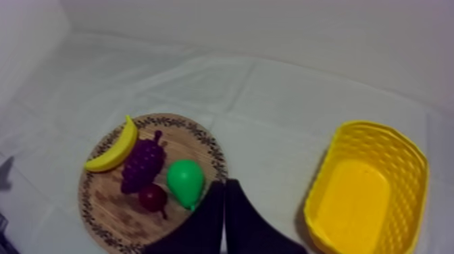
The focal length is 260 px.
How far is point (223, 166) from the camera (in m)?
0.472
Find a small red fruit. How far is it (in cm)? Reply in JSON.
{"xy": [152, 196], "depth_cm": 41.3}
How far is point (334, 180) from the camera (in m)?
0.452
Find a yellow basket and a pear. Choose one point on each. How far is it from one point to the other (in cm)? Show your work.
Yellow basket: at (398, 152), depth ≈ 40.0 cm
Pear: at (184, 180), depth ≈ 41.3 cm
Gap across the image ≈ 37.4 cm
Depth gap = 41.3 - 40.0 = 1.3 cm
Straight-line distance = sqrt(gap across the image^2 + depth gap^2) = sqrt(37.4^2 + 1.3^2) = 37.4 cm
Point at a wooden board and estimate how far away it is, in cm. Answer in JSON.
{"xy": [111, 207], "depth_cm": 44.6}
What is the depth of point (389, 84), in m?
0.553
